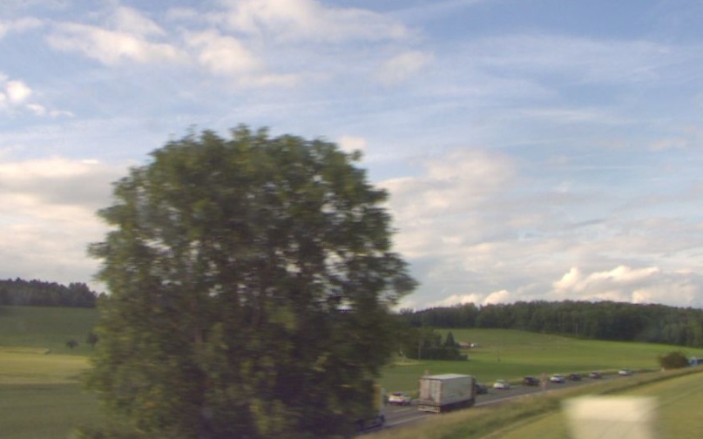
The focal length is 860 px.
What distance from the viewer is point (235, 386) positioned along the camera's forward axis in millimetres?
23044

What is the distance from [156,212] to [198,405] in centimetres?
533

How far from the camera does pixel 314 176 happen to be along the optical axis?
26.0 metres

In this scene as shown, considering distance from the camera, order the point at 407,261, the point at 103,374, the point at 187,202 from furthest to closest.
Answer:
the point at 407,261 > the point at 187,202 > the point at 103,374

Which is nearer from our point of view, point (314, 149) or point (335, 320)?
point (335, 320)

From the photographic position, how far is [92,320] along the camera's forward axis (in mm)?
23622

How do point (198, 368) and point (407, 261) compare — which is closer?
point (198, 368)

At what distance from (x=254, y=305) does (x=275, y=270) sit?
1.46 meters

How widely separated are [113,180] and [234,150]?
12.5 feet

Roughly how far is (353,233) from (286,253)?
5.78 metres

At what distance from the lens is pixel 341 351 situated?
2390 cm

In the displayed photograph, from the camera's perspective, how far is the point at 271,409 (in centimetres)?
2541

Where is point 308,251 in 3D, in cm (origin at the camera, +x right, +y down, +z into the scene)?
(-126, 86, 2515)

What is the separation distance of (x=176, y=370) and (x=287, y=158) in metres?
6.81

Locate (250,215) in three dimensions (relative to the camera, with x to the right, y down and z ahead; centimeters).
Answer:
(-278, -15, 2360)

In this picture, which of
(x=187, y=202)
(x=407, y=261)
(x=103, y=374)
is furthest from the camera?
(x=407, y=261)

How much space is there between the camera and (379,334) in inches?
981

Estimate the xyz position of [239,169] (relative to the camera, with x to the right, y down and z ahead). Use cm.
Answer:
(-323, -142, 2493)

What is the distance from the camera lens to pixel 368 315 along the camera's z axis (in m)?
25.0

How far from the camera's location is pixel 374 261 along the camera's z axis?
24910mm

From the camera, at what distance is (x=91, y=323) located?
25.2 meters

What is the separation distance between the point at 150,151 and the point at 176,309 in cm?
447
